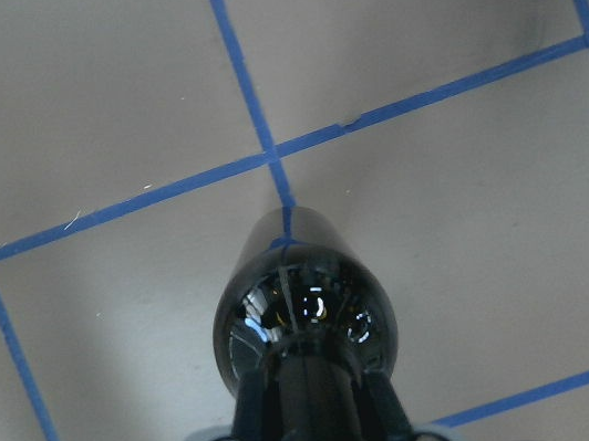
Work out which of the spot at (293,289) and the spot at (285,92) is closer to the camera.
a. the spot at (293,289)
b. the spot at (285,92)
a
At what distance from the camera does the spot at (217,208) appear?
a. 384 mm
b. 749 mm
c. 1462 mm
a
the camera and the spot at (34,166) less than 300 mm apart?
a. No
b. Yes
a
The spot at (0,66) and the spot at (285,92): distance?
a. 105 mm
b. 214 mm
b
i need the depth for the spot at (0,66)
a. 374 mm
b. 171 mm
a
Tell me the distance between the spot at (217,208) and the spot at (293,289).
a. 380 mm
b. 209 mm
b
If I'm looking through this camera, how far away is the spot at (289,21)?
a. 186 mm
b. 730 mm
c. 369 mm
d. 1443 mm
c
Calculate the distance from the spot at (34,166) to the spot at (40,115).
a. 39 mm
b. 25 mm
a
